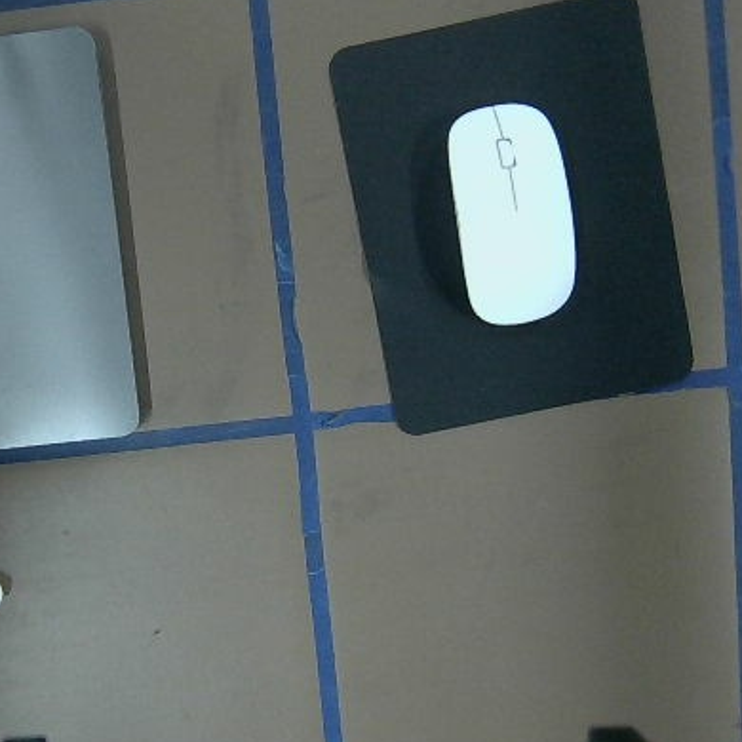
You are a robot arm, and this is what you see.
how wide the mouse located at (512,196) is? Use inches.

around 2.4 in

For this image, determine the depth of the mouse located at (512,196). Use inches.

around 17.8 in

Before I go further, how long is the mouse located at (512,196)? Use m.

around 0.112 m

